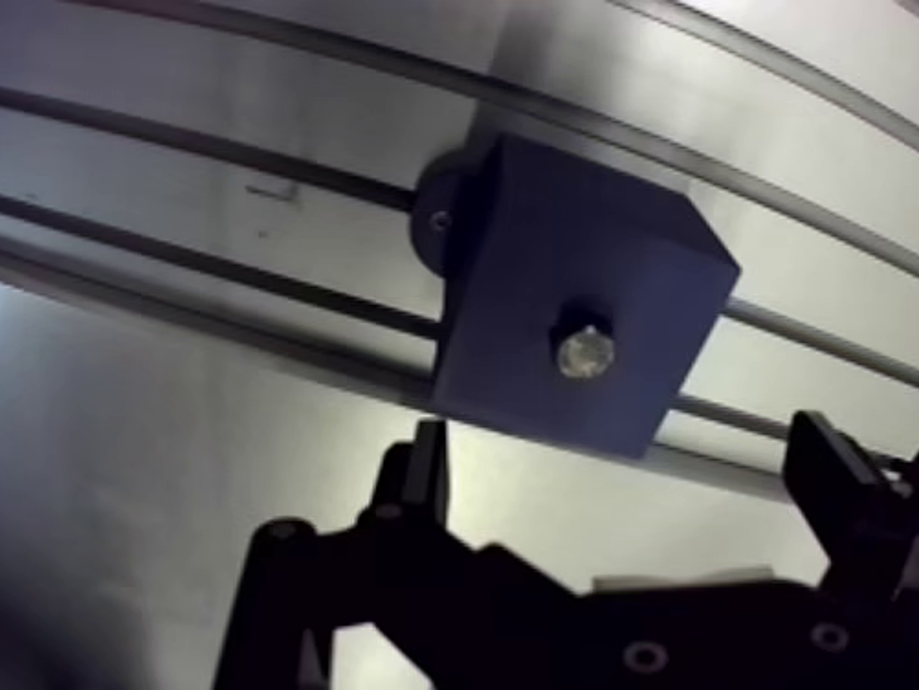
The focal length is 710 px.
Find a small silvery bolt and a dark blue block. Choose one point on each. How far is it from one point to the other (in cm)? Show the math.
Small silvery bolt: pixel (584, 351), depth ≈ 20.0 cm
Dark blue block: pixel (589, 244), depth ≈ 19.2 cm
Difference in the image plane ≈ 2.9 cm
Depth difference = 20.0 − 19.2 = 0.8 cm
Distance = √(difference in the image plane² + depth difference²) = √(2.9² + 0.8²) = 3.0 cm
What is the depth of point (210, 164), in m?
0.25
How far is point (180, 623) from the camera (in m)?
0.38
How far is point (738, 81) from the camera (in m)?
0.23
